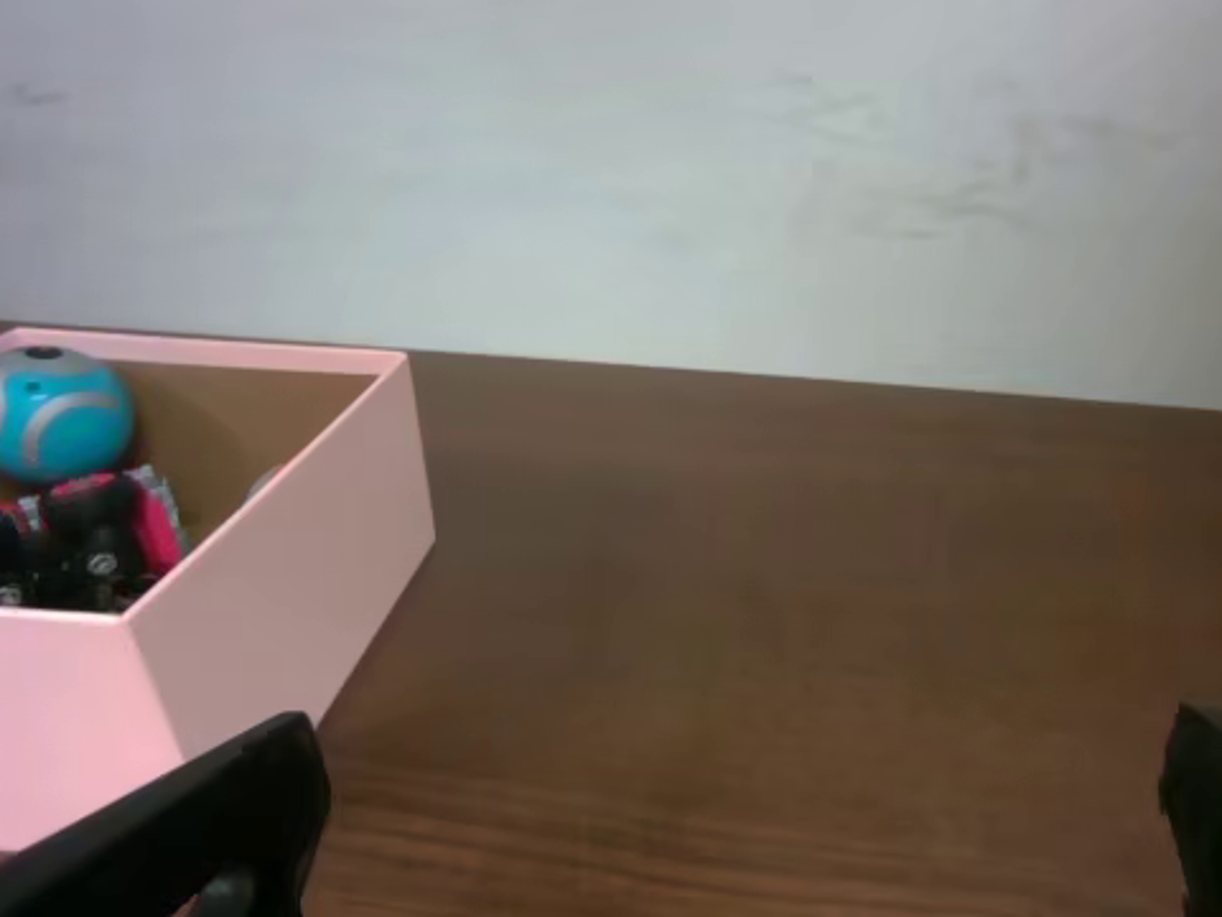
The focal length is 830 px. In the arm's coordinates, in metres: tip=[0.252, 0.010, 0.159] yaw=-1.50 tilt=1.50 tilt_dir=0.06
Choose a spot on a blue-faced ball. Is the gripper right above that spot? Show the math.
Blue-faced ball: at (44, 403)
Going straight down, the gripper lands: below the picture
Gap right in the picture ≈ -0.281 m
Gap up in the picture ≈ 0.241 m
Picture right, in the arm's axes = (cos(yaw), sin(yaw)) = (cos(-1.50), sin(-1.50)) = (0.071, -0.997)
Picture up, in the arm's axes = (-sin(yaw), cos(yaw)) = (0.997, 0.071)
Move = gap right * picture right + gap up * picture up = -0.281 * (0.071, -0.997) + 0.241 * (0.997, 0.071) = (0.220, 0.297) m
New position = tip + move = (0.252, 0.010) + (0.220, 0.297) = (0.472, 0.307) m
Distance to move = sqrt(0.220^2 + 0.297^2) = 0.370 m
Lined up (within 0.02 m)? 0.370 >= 0.02, so no
